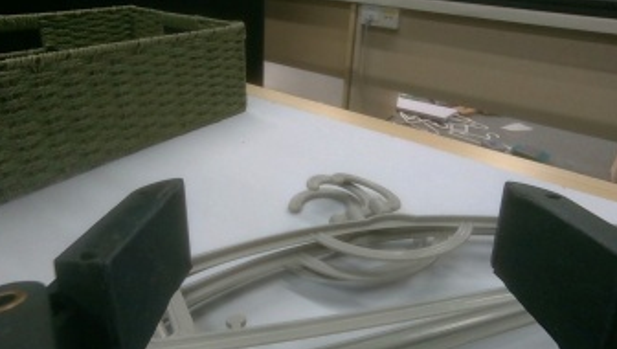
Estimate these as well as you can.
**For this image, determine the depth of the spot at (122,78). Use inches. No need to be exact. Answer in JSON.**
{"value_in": 16}

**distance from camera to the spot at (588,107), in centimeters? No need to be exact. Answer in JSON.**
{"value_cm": 150}

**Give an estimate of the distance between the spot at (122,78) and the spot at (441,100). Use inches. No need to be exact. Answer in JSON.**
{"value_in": 63}

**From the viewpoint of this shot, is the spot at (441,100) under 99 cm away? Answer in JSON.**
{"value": false}

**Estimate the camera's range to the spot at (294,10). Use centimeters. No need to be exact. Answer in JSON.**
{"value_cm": 200}

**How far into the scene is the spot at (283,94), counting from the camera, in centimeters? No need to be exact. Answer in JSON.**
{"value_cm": 68}

